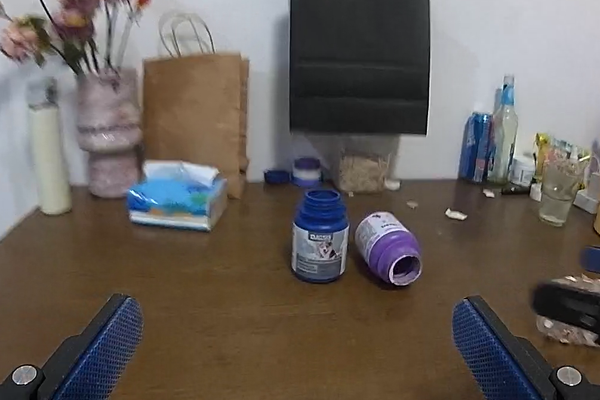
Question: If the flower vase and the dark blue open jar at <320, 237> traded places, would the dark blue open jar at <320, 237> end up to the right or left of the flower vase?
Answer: left

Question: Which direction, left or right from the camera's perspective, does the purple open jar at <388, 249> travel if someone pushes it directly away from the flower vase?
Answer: right

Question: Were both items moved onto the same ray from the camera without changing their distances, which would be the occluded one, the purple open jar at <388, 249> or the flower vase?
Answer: the flower vase

